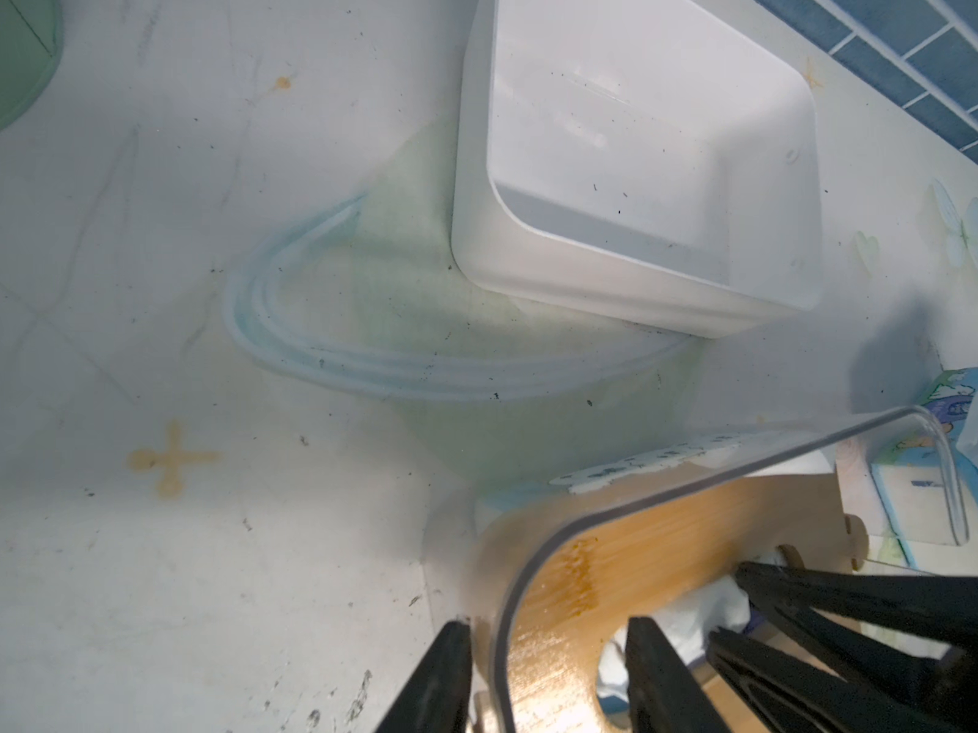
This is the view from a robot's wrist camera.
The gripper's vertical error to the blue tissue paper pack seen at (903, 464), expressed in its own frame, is 9 cm down.
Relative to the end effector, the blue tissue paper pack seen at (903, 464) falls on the right.
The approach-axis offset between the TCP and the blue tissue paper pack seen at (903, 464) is 18 cm.
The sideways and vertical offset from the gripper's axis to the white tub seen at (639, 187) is 5 cm to the right and 8 cm up.
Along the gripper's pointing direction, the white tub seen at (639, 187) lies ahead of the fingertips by 20 cm.
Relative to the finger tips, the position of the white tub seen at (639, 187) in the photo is higher.
